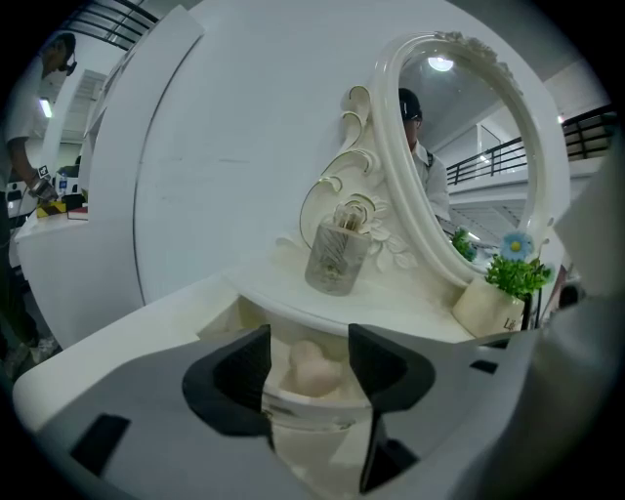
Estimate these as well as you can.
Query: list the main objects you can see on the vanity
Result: oval mirror, potted plant, clear container, drawer
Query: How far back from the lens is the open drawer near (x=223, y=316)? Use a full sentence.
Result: As far as I can tell, the open drawer near (x=223, y=316) is 12.4 centimeters from the camera.
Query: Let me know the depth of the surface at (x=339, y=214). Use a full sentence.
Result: In this image, the depth of the surface at (x=339, y=214) is roughly 16.9 centimeters.
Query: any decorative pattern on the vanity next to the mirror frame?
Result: Yes, there are raised scrolls and leaf shapes with gold-looking edges.
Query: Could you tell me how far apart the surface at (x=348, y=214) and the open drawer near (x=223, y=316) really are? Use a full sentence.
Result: The distance from the surface at (x=348, y=214) to the open drawer near (x=223, y=316) is 17.2 centimeters.
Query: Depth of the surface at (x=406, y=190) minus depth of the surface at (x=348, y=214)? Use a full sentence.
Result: Along the optical axis, the surface at (x=406, y=190) is offset behind the surface at (x=348, y=214) by 2.7 centimeters.
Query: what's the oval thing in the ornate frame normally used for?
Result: It's a mirror, used for looking at your reflection.
